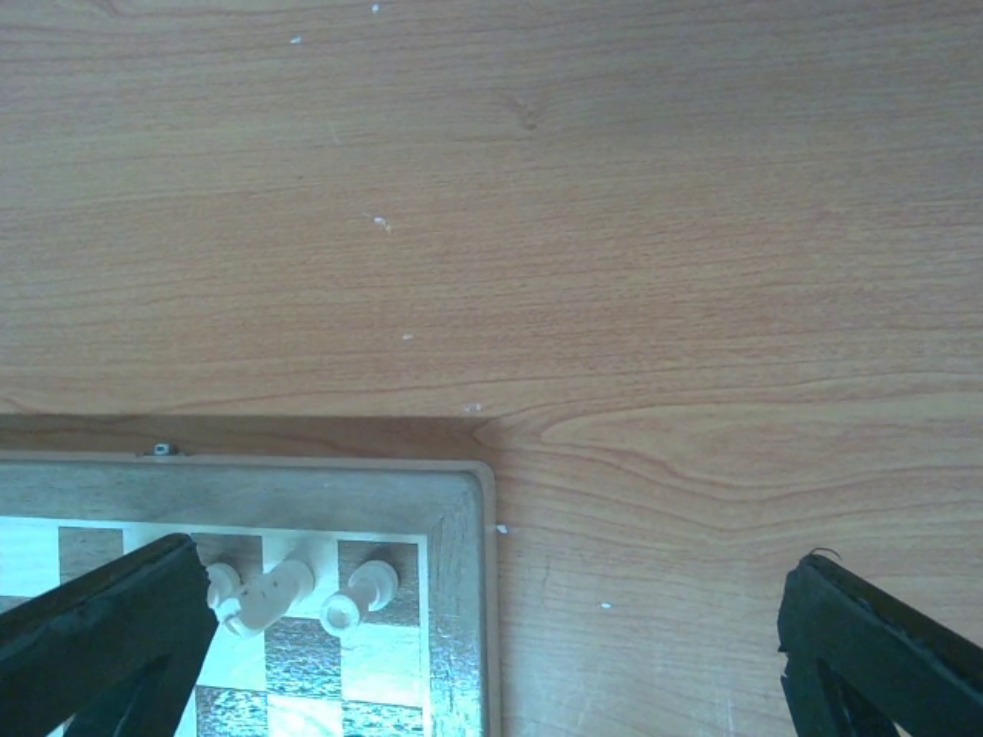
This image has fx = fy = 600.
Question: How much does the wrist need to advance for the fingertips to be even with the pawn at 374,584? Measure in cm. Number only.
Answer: 8.1

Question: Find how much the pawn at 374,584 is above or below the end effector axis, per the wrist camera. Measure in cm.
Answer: down: 8.4

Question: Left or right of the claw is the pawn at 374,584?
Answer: left

